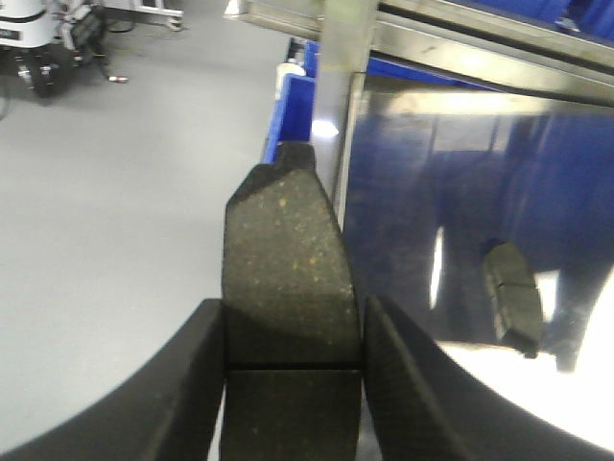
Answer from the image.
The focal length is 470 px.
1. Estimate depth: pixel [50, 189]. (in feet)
About 5.0 ft from the camera.
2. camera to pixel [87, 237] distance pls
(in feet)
Pixel [87, 237] sits about 4.6 ft away.
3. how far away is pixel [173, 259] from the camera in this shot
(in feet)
Approximately 4.5 ft.
